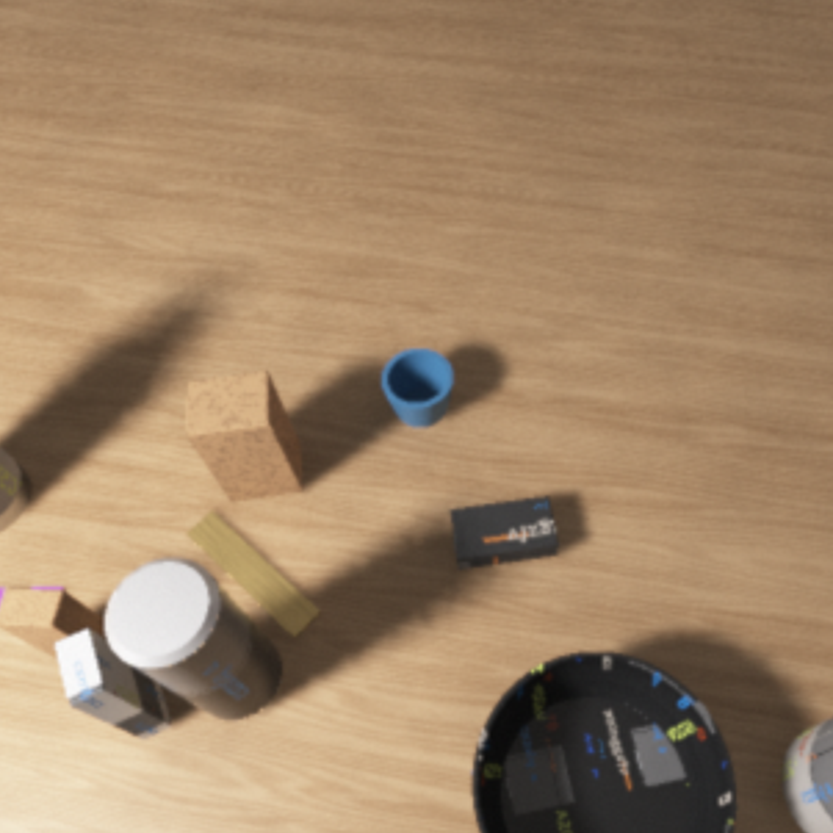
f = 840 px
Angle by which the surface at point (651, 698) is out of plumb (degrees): 16
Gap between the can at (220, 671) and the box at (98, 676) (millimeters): 18
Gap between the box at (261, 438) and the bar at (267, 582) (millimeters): 13
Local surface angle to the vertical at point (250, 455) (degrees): 0
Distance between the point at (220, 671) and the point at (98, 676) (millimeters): 59
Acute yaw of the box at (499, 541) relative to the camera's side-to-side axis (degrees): 6
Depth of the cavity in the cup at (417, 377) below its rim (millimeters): 35
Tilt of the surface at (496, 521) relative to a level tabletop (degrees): 0
